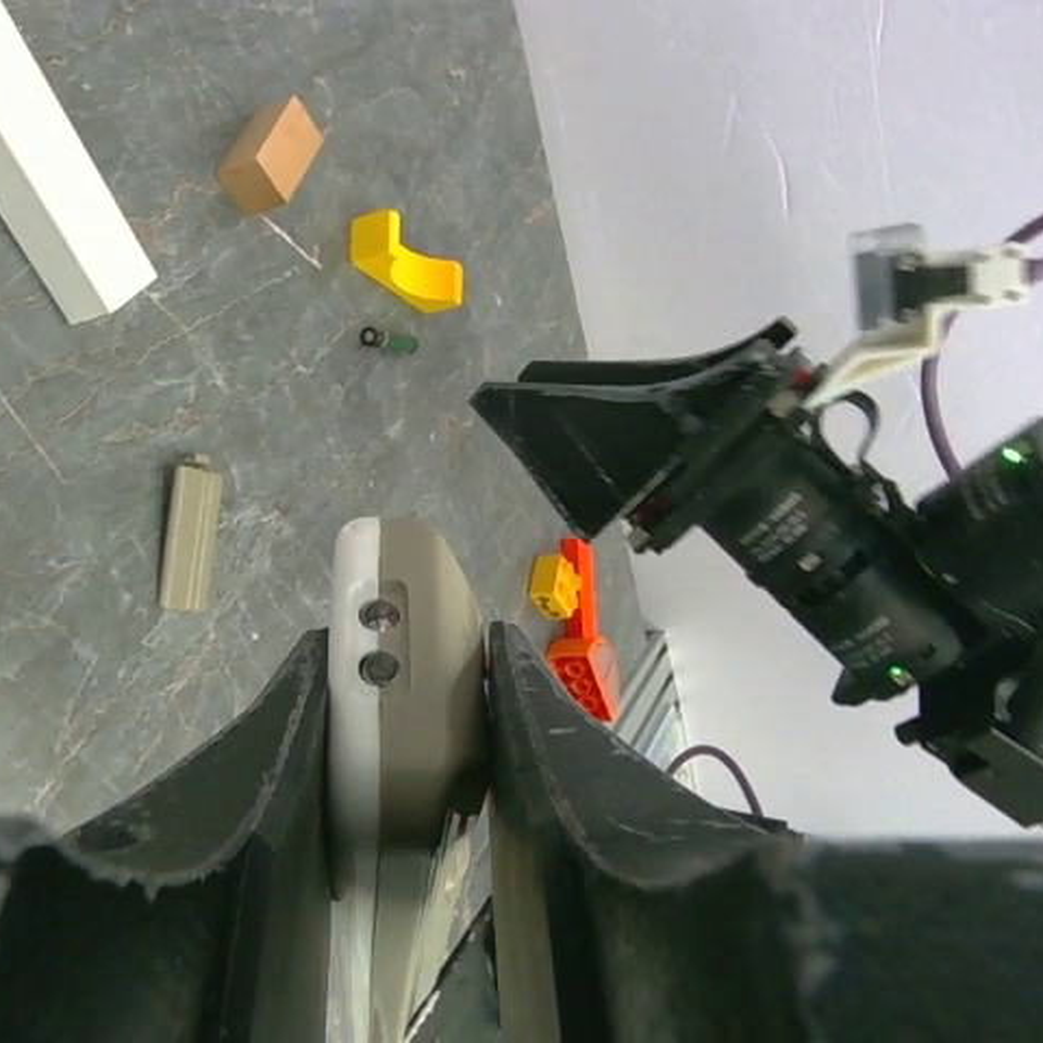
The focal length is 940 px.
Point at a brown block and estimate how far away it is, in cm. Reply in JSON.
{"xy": [279, 142], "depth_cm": 40.6}
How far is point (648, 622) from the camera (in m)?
0.88
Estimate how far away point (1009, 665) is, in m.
0.34
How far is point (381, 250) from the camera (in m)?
0.48
